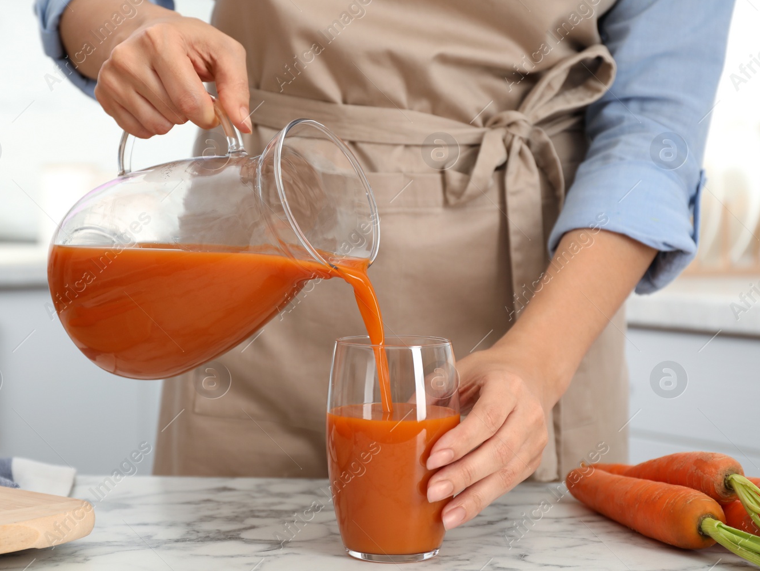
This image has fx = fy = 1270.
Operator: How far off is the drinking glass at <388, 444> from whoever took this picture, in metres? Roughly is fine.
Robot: That's 0.81 metres.
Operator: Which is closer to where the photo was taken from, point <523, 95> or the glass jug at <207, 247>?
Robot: The glass jug at <207, 247> is closer.
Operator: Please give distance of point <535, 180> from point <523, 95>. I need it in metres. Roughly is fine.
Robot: Looks like 0.08 metres.
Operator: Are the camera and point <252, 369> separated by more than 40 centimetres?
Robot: yep
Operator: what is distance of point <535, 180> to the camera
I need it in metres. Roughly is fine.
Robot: Point <535, 180> sits about 1.11 metres away.
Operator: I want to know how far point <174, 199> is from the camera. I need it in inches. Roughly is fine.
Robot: Approximately 33 inches.
